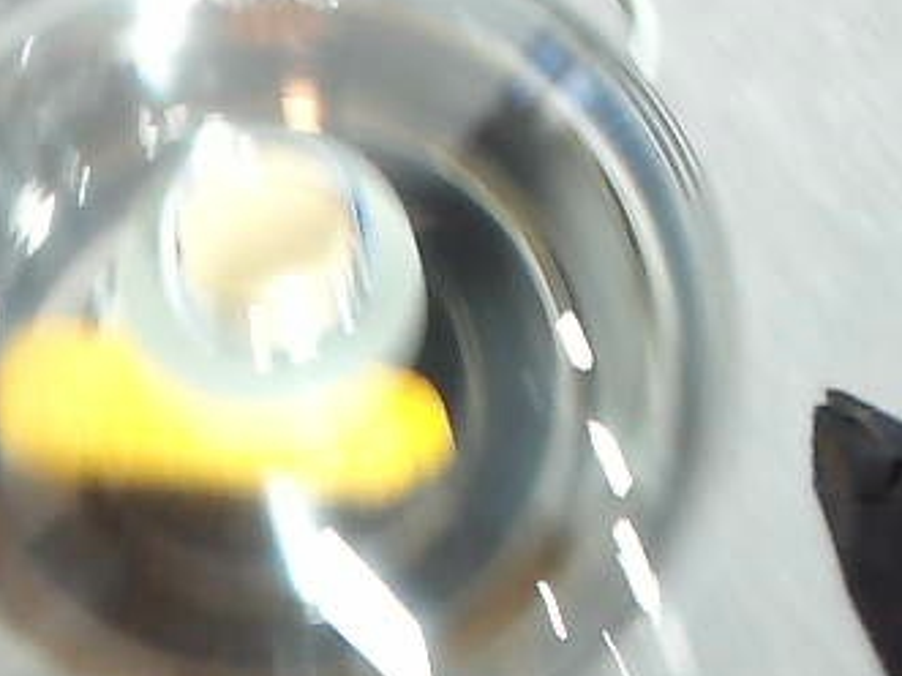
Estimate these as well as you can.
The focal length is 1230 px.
How far must I push the gripper forward so the fingertips line up with the lid at (246, 323)?
Answer: About 117 millimeters.
Is the lid at (246, 323) within 30 millimeters of the gripper's line of approach?
Answer: No.
